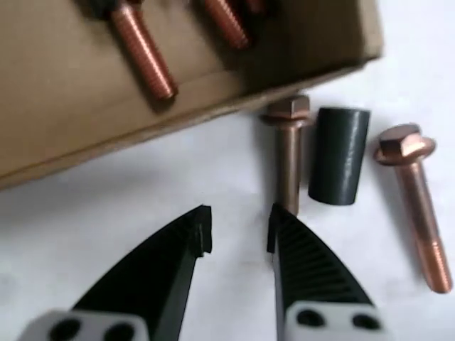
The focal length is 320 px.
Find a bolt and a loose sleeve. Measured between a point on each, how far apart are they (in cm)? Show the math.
Bolt: at (287, 160), depth ≈ 12.1 cm
Loose sleeve: at (340, 165), depth ≈ 11.4 cm
Offset across the image ≈ 1.8 cm
Depth offset = 12.1 - 11.4 = 0.7 cm
Straight-line distance = sqrt(offset across the image^2 + depth offset^2) = sqrt(1.8^2 + 0.7^2) = 1.9 cm
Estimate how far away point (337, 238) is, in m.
0.14
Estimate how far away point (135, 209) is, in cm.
13.4
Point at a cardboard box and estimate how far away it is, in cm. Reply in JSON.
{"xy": [107, 121], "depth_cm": 12.3}
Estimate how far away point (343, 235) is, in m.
0.14
